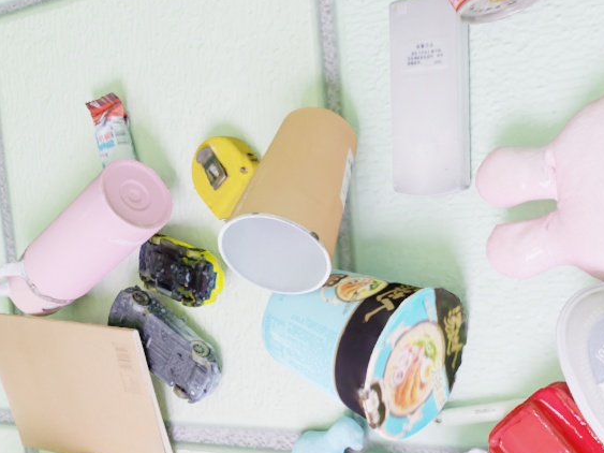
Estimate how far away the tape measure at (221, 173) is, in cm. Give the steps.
Endpoints: (244, 141), (209, 209)
Physical size ≈ 6.2 cm
Size in pixels = √((244 − 209)² + (209 − 141)²) = 76 px
Focal length ≈ 980 px
Distance = focal length × physical size / size in pixels = 980 × 6.2 / 76 = 79.9 cm
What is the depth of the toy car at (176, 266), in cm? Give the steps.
Endpoints: (138, 257), (223, 287)
Physical size ≈ 7.6 cm
Size in pixels = √((223 − 138)² + (287 − 257)²) = 90 px
Distance = focal length × physical size / size in pixels = 980 × 7.6 / 90 = 82.8 cm
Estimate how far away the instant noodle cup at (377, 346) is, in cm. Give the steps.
Endpoints: (261, 335), (467, 335)
Physical size ≈ 14.6 cm
Size in pixels = 467 − 261 = 206 px
Distance = focal length × physical size / size in pixels = 980 × 14.6 / 206 = 69.5 cm
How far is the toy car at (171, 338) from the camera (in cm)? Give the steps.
Endpoints: (114, 298), (215, 389)
Physical size ≈ 11.7 cm
Size in pixels = √((215 − 114)² + (389 − 298)²) = 136 px
Distance = focal length × physical size / size in pixels = 980 × 11.7 / 136 = 84.3 cm
